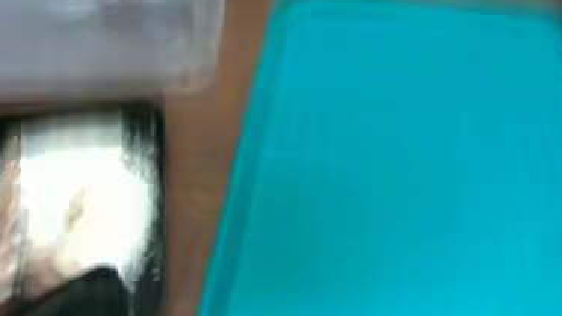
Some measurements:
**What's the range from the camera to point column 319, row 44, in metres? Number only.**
0.45

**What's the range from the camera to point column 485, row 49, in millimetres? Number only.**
435

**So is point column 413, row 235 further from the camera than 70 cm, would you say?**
no

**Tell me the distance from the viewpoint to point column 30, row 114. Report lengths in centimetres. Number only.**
41

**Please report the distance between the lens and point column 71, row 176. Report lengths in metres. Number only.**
0.38

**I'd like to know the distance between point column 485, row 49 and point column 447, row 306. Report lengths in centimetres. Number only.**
25

